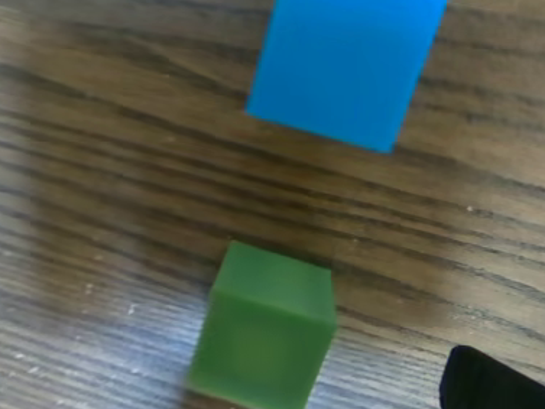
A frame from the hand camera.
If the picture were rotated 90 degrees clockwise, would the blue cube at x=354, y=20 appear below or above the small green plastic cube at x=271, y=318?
Below
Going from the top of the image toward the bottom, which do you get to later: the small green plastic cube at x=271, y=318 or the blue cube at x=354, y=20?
The small green plastic cube
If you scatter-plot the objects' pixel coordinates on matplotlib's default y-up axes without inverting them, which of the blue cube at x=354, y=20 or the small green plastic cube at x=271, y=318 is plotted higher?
The small green plastic cube
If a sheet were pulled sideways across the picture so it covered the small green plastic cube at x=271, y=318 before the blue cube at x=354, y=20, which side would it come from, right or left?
Left
